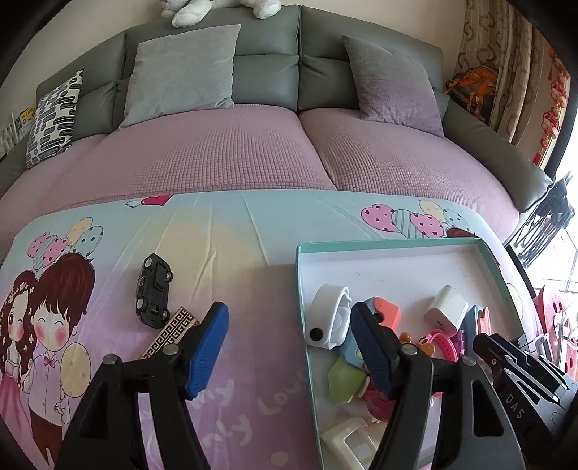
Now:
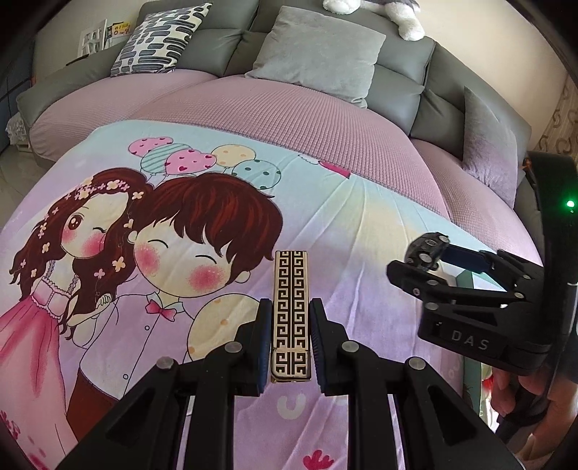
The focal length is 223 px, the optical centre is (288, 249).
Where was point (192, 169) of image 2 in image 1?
[55, 257]
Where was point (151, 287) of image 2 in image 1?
[44, 348]
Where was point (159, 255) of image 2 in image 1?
[42, 328]
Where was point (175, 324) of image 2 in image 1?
[55, 368]
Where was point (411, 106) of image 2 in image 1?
[289, 80]
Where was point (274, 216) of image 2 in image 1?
[90, 276]
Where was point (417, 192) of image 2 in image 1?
[267, 174]
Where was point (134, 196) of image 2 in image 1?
[30, 291]
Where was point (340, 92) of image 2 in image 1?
[201, 103]
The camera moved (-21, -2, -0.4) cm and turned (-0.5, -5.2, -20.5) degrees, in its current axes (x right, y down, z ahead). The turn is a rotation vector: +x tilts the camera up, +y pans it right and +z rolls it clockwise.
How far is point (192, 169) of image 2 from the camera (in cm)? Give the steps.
Match in image 1: (55, 257)
Lens distortion: too large to triangulate
Depth ≈ 23.0 cm
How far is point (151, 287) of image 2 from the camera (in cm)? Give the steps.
Match in image 1: (44, 348)
Lens distortion: too large to triangulate
Depth ≈ 15.5 cm
